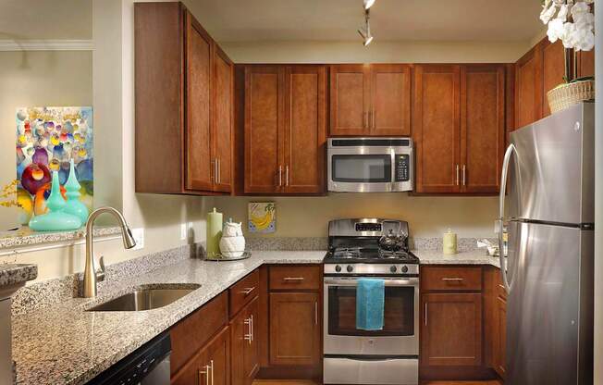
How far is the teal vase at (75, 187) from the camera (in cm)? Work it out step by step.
Edge pixels: (70, 159), (87, 218)
Real size ≈ 27.4 cm
Size in the image = √((87 - 70)² + (218 - 159)²) = 61 px
Focal length ≈ 440 px
Distance = focal length × real size / size in the image = 440 × 27.4 / 61 = 197.6 cm
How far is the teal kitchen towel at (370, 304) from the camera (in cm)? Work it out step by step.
Edge pixels: (370, 277), (369, 330)
Real size ≈ 36.8 cm
Size in the image = √((370 - 369)² + (330 - 277)²) = 53 px
Distance = focal length × real size / size in the image = 440 × 36.8 / 53 = 305.5 cm
